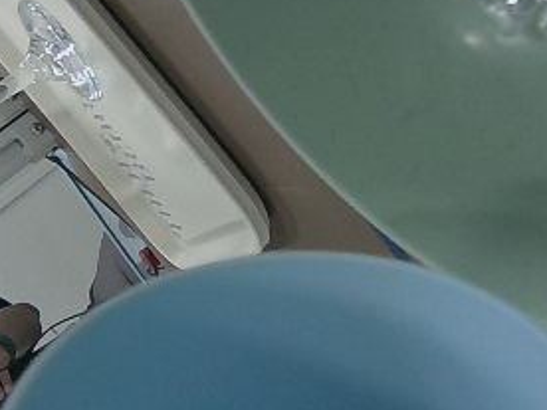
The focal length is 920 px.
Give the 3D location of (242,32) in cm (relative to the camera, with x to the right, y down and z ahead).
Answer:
(-0.6, -3.6, 19.2)

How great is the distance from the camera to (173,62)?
1.318ft

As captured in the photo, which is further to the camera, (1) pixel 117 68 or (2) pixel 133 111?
(2) pixel 133 111

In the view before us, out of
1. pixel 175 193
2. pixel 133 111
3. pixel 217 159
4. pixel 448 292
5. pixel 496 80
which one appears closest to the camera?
pixel 448 292

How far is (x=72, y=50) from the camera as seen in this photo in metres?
0.494

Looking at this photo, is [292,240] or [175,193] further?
[175,193]

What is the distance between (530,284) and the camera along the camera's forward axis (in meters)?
0.174

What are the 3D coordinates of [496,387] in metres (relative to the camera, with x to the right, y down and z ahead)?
(0.039, 0.031, 0.164)

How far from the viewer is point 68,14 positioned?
464 mm

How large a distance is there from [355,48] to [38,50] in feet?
1.189

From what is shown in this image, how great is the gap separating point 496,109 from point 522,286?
3.7 centimetres

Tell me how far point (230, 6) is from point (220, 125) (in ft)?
0.728

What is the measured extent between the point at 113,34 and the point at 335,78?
23.7cm

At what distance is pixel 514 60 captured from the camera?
188mm

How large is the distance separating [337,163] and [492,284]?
4.1cm

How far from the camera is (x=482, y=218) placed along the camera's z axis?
0.607ft

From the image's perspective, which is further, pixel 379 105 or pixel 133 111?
pixel 133 111

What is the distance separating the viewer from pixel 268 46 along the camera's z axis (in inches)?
7.61

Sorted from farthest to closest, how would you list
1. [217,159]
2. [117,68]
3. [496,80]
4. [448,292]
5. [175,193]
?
[175,193] → [117,68] → [217,159] → [496,80] → [448,292]

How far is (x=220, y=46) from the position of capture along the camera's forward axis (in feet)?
0.633

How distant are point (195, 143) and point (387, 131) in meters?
0.233

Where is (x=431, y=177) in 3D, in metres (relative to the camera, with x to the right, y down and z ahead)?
(0.032, -0.006, 0.191)

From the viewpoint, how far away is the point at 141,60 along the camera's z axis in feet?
1.357
